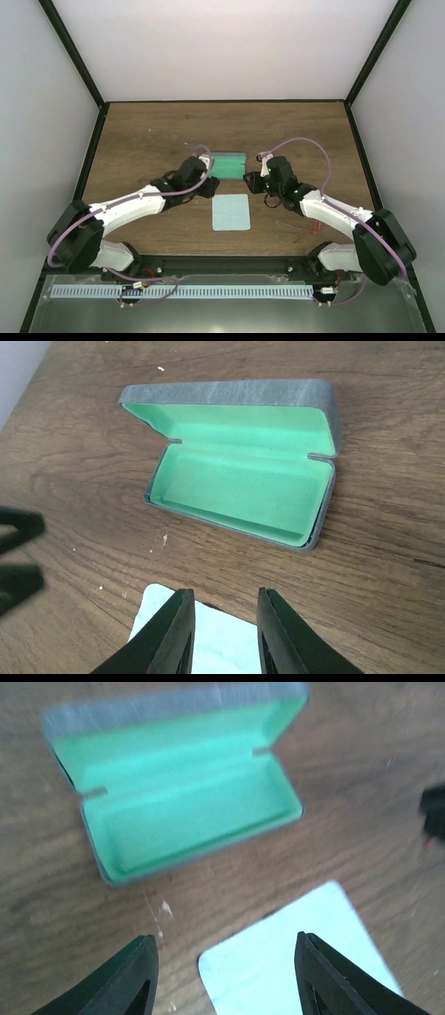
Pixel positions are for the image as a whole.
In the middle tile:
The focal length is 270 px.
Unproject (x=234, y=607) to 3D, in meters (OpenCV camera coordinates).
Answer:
(0.010, 0.074, 0.199)

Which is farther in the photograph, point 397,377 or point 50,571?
point 50,571

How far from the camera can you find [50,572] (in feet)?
1.020

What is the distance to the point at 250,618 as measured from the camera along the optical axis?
7.52 inches

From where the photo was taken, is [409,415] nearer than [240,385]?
No

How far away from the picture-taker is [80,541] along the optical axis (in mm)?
305

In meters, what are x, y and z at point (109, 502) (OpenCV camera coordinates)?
(-0.126, -0.006, 0.305)

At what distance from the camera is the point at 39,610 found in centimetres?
29.7

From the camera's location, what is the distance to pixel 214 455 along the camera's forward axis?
251mm

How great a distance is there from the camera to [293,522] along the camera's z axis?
0.198m

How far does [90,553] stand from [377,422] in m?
0.295

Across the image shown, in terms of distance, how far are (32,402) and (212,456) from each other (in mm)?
462

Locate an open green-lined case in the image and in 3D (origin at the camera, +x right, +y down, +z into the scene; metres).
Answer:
(244, 480), at (0.020, -0.023, 0.231)

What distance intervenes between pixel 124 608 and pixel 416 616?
0.220 metres

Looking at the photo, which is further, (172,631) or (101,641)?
(101,641)

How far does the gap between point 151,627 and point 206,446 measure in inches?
7.85

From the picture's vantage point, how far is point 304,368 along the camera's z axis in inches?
9.60

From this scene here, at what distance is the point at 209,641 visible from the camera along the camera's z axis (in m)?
0.198
